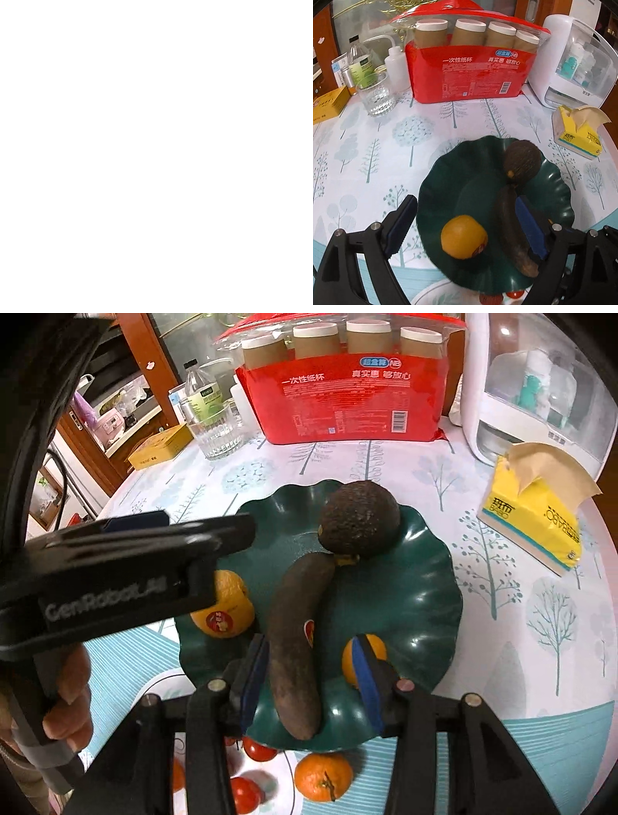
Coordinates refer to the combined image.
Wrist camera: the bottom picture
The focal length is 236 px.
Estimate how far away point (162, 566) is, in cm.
5.5
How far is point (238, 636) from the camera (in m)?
0.19
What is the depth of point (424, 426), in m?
0.27
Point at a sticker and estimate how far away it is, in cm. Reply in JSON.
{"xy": [219, 623], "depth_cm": 16.1}
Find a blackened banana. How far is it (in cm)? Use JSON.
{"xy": [293, 645], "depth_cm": 14.8}
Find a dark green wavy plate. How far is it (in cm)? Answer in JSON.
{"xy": [426, 584], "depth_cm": 17.5}
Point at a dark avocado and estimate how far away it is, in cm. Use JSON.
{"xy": [359, 519], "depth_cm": 17.2}
